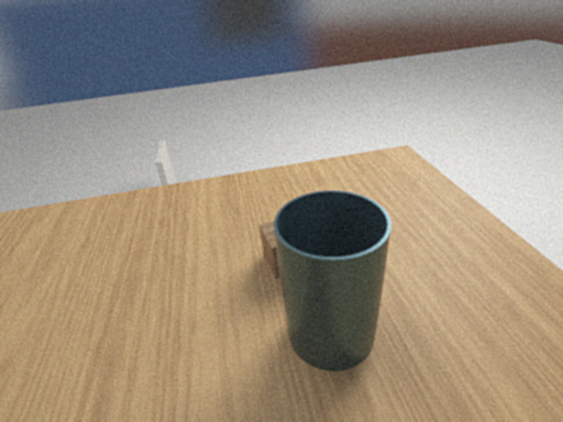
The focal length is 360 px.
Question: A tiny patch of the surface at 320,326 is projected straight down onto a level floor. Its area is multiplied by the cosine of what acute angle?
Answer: Approximately 89°.

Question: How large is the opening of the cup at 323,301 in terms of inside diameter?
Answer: Approximately 9.2 cm.

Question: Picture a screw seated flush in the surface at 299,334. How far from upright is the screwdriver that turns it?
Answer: Approximately 88°.

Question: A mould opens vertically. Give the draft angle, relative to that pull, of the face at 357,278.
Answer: Approximately 1°.

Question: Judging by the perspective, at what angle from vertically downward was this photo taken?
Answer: Approximately 55°.

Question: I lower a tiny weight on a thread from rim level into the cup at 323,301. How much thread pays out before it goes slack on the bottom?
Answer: Approximately 14.5 cm.

